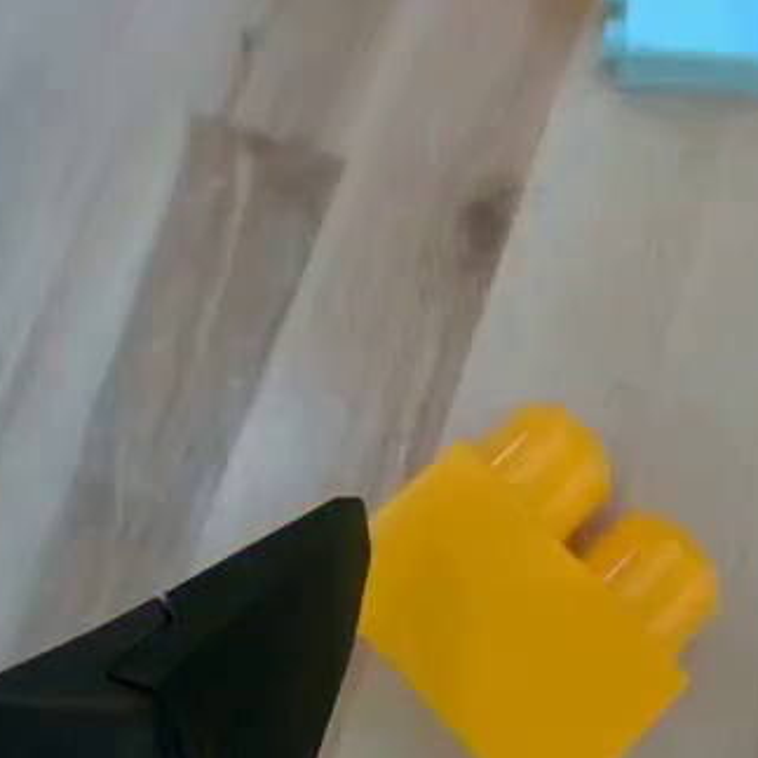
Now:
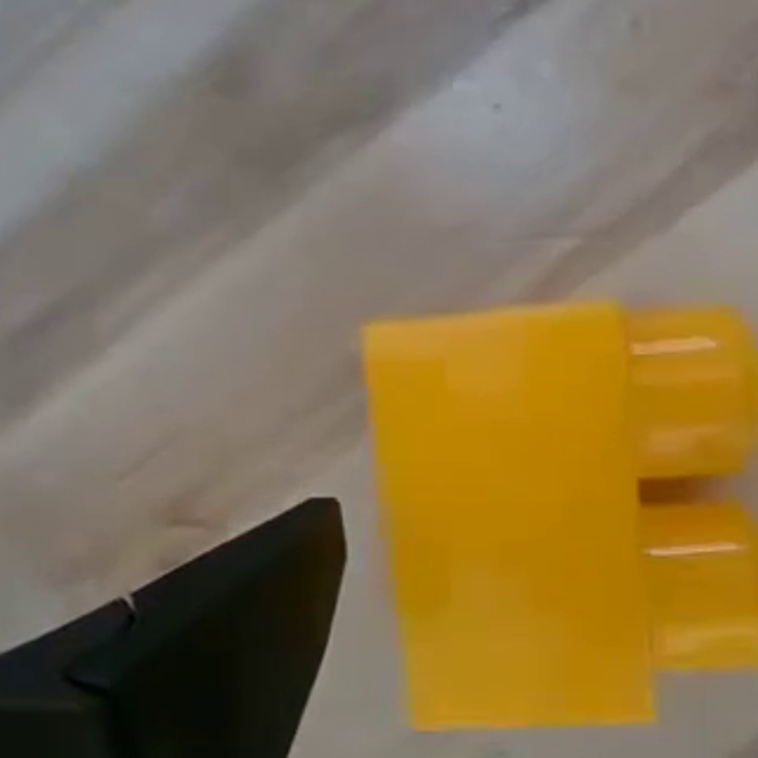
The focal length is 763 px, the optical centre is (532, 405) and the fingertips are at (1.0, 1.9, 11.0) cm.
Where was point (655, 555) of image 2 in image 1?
[610, 578]
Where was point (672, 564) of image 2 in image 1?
[624, 577]
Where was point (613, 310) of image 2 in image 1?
[465, 448]
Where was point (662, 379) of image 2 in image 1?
[526, 470]
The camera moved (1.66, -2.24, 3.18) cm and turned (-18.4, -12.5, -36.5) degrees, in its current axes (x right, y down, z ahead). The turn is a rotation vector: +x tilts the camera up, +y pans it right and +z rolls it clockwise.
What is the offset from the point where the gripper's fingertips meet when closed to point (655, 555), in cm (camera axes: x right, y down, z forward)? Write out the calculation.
Same point in image 1: (610, 578)
Lens distortion: small
Corrected for the turn = (610, 578) rotated by (18.4, 12.5, 36.5) degrees = (725, 411)
Parallax in y = 411 - 555 = -144 px
Pixels from centre = 411 - 405 = 6 px
Depth = (focal length × move down - pixels from centre × move ahead) / parallax = (763 × (-2.24) - 6 × 3.18) / (-144) = (-1709.12 - 19.08) / (-144) = -1728.2 / (-144) = 12.0 cm
Right of the camera = (x - centre x) × depth / focal length = (655 - 532) × 12.0 / 763 = 1.9 cm
Down from the camera = (y - centre y) × depth / focal length = (555 - 405) × 12.0 / 763 = 2.4 cm
Offset = (right, down, depth) - fingertips = (1.9, 2.4, 12.0) - (1.0, 1.9, 11.0) = (0.9, 0.5, 1.0) cm
Would closing now pinch that exact spot? maybe
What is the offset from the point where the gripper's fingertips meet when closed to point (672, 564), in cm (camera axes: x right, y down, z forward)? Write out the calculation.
Same point in image 1: (624, 577)
Lens distortion: small
Corrected for the turn = (624, 577) rotated by (18.4, 12.5, 36.5) degrees = (737, 419)
Parallax in y = 419 - 564 = -145 px
Pixels from centre = 419 - 405 = 14 px
Depth = (focal length × move down - pixels from centre × move ahead) / parallax = (763 × (-2.24) - 14 × 3.18) / (-145) = (-1709.12 - 44.52) / (-145) = -1753.64 / (-145) = 12.1 cm
Right of the camera = (x - centre x) × depth / focal length = (672 - 532) × 12.1 / 763 = 2.2 cm
Down from the camera = (y - centre y) × depth / focal length = (564 - 405) × 12.1 / 763 = 2.5 cm
Offset = (right, down, depth) - fingertips = (2.2, 2.5, 12.1) - (1.0, 1.9, 11.0) = (1.2, 0.6, 1.1) cm
Would closing now pinch that exact spot? maybe
